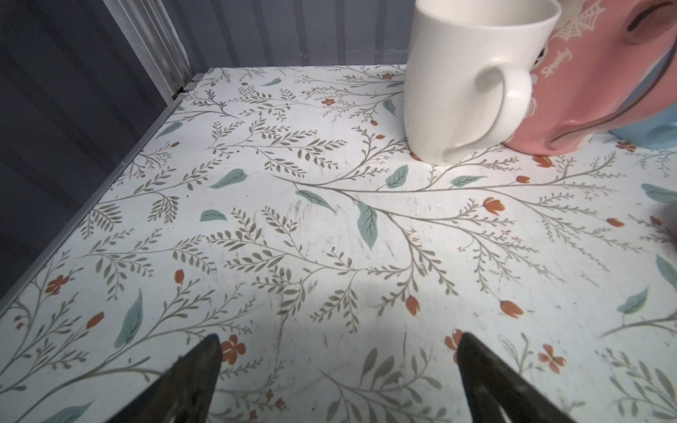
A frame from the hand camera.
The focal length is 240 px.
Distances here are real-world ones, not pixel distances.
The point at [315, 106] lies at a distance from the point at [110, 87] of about 26.3 cm.
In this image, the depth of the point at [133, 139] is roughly 33.0 cm.
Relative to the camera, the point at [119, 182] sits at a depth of 21.9 cm.
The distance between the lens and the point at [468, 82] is 14.7 cm.
